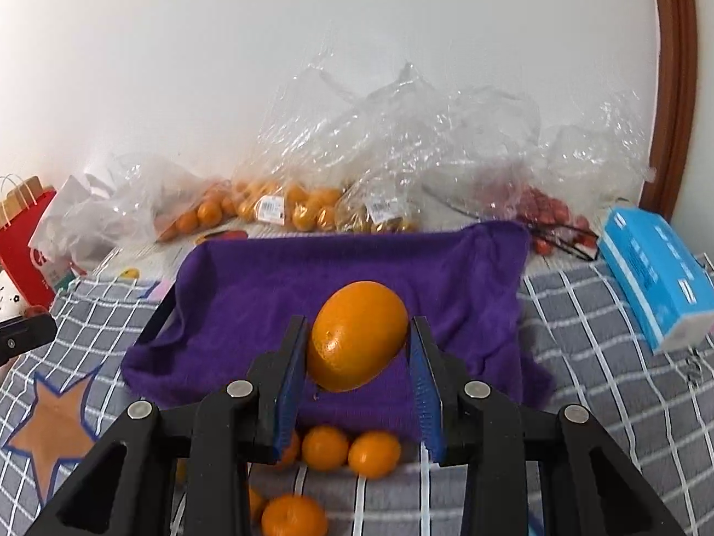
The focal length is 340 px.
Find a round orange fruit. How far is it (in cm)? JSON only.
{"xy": [359, 330], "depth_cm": 10.4}
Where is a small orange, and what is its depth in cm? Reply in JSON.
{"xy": [374, 454], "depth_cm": 18.4}
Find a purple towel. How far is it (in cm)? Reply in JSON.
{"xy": [237, 291], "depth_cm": 36.1}
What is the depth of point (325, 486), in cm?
18.5
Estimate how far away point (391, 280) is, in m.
0.348
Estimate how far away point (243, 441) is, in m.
0.063
